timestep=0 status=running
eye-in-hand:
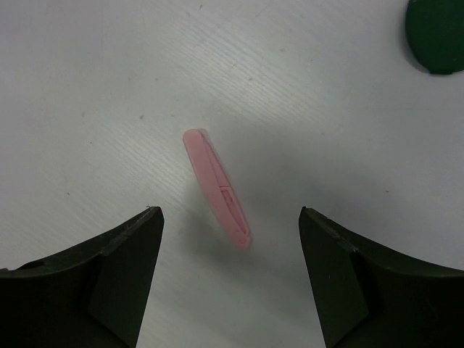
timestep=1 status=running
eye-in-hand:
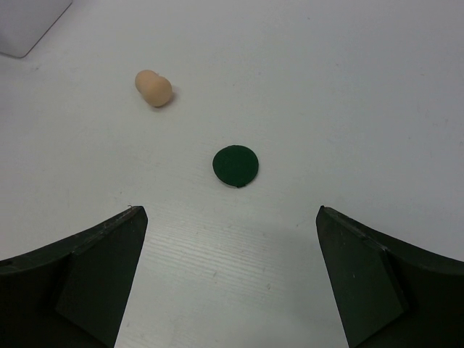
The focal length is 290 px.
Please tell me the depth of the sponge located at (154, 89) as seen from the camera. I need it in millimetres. Roughly 348 mm
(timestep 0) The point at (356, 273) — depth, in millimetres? Roughly 79 mm
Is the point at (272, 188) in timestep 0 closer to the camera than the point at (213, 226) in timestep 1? Yes
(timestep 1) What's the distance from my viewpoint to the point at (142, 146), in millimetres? Roughly 351 mm
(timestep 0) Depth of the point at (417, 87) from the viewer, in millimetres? Roughly 158 mm
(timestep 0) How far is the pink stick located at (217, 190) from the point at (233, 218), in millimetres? Roughly 19 mm
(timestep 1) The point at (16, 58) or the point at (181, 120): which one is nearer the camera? The point at (181, 120)
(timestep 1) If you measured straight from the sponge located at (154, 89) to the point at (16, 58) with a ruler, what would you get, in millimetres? Roughly 263 mm
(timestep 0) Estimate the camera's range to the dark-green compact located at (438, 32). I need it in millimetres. Roughly 147 mm
